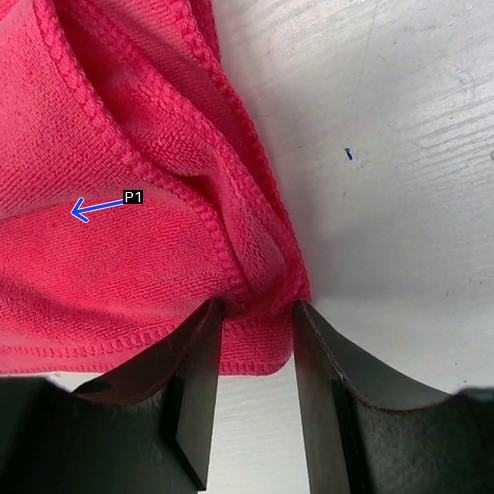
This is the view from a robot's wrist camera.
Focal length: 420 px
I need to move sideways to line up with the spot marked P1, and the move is 6.5 cm left.
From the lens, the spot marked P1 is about 14.8 cm away.
